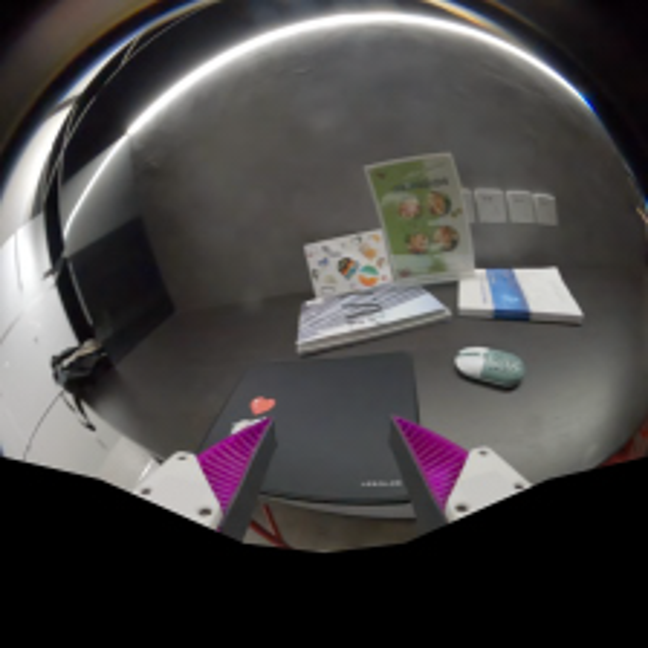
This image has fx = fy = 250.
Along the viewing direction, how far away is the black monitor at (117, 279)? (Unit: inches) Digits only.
27
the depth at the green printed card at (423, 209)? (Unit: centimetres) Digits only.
50
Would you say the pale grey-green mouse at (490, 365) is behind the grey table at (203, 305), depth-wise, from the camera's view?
no
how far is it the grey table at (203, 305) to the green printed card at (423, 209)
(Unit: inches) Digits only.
33
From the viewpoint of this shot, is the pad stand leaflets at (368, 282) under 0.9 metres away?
yes
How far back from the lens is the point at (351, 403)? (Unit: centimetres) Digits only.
33
